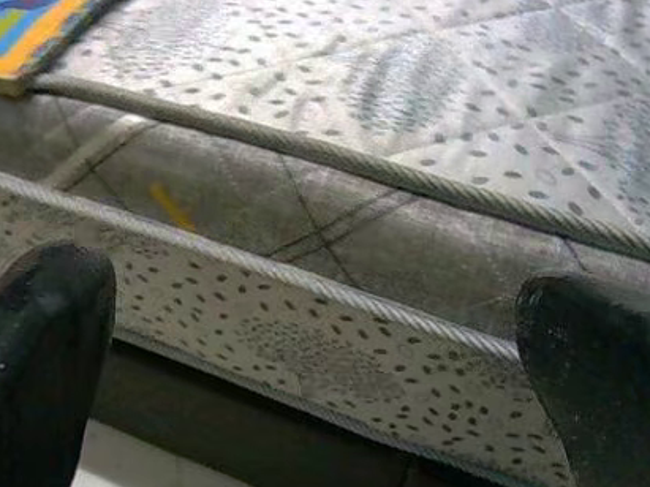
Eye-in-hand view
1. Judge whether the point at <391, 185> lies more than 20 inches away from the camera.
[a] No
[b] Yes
a
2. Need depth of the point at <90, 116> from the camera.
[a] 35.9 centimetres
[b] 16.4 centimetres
a
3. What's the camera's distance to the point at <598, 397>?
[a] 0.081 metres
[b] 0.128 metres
a
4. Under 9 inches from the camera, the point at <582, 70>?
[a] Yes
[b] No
b
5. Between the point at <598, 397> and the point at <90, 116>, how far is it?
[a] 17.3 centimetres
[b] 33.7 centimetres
b
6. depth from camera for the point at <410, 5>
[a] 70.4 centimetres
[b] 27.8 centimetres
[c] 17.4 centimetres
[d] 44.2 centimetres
d
